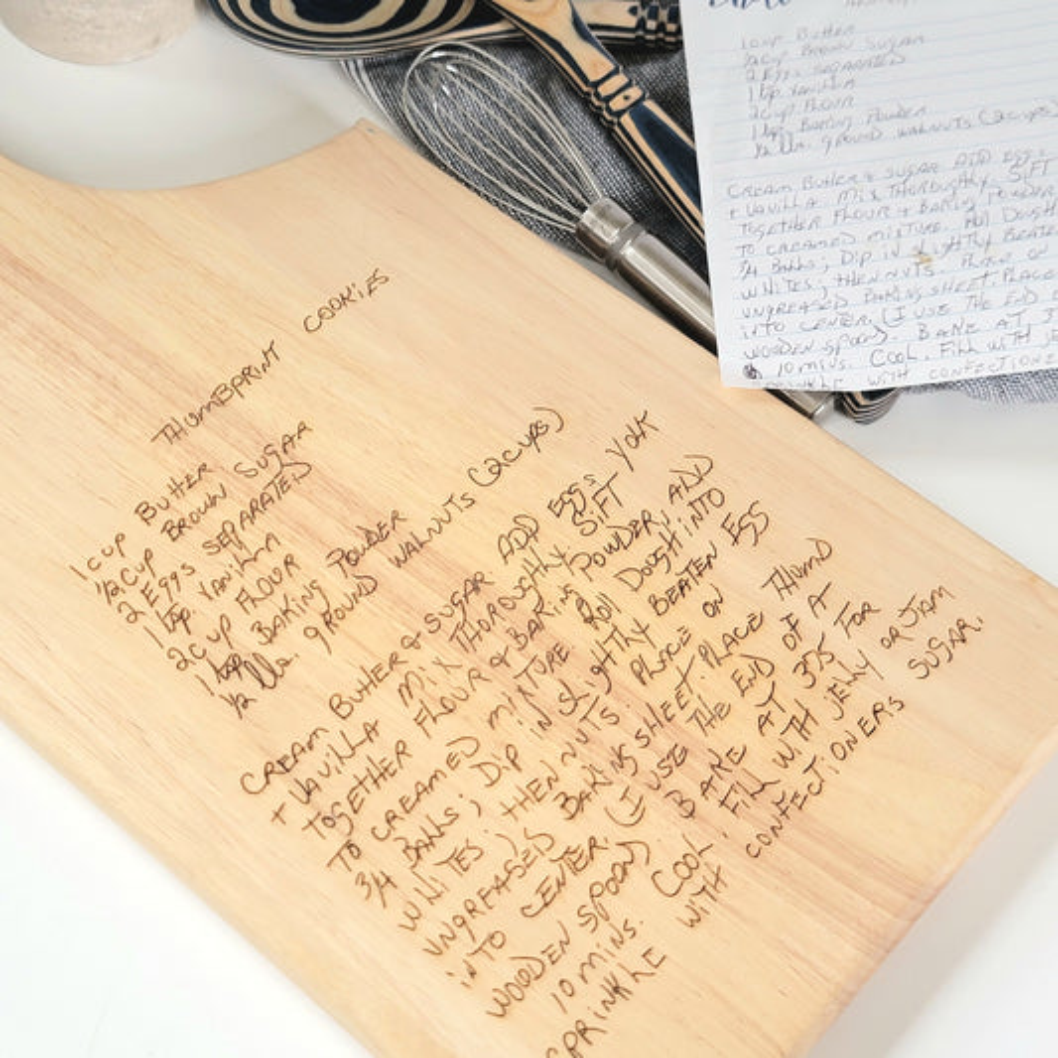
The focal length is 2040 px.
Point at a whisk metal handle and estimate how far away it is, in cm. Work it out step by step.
Location: (665, 282)
Edges: (584, 211), (818, 413)
Apparent span = sqrt((818 - 584)^2 + (413 - 211)^2) = 309 px
Actual span: about 11.4 cm
Depth = focal length * actual span / apparent span = 2040 * 11.4 / 309 = 75.3 cm
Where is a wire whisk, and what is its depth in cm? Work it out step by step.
Location: (548, 179)
Edges: (413, 64), (866, 417)
Apparent span = sqrt((866 - 413)^2 + (417 - 64)^2) = 574 px
Actual span: about 22.1 cm
Depth = focal length * actual span / apparent span = 2040 * 22.1 / 574 = 78.5 cm
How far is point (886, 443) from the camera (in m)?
0.762
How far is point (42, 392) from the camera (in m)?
0.696
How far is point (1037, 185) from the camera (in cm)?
75.0
